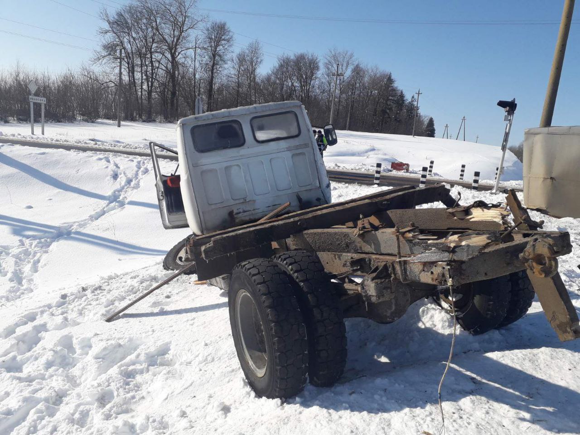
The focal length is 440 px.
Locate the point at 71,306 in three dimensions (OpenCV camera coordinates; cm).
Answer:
(-276, 113, 559)

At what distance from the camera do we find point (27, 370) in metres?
4.02

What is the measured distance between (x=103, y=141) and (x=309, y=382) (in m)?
27.0

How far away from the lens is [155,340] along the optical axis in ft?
14.7

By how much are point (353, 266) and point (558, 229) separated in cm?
655

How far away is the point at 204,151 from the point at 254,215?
96 cm

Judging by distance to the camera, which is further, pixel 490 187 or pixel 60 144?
pixel 60 144

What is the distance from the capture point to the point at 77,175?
13.7 metres

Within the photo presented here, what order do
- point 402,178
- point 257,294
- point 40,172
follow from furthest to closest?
point 402,178 → point 40,172 → point 257,294

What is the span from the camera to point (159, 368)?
399 cm

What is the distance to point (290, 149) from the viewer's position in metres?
5.49

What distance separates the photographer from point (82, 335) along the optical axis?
4.67 m

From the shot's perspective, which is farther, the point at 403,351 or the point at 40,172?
the point at 40,172

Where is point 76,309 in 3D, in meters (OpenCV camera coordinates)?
(-2.66, 1.15, 5.51)

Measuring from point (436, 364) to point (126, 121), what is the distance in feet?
169

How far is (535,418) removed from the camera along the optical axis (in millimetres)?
2604

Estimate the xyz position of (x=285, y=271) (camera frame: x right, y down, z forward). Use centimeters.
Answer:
(-3, 40, 330)

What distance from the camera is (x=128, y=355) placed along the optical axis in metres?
4.30

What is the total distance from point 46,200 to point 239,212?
8.96 meters

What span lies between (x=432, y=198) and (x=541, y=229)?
116 centimetres

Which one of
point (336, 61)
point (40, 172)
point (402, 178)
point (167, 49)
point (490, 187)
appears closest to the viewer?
point (40, 172)

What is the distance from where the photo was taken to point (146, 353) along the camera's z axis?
4215 millimetres
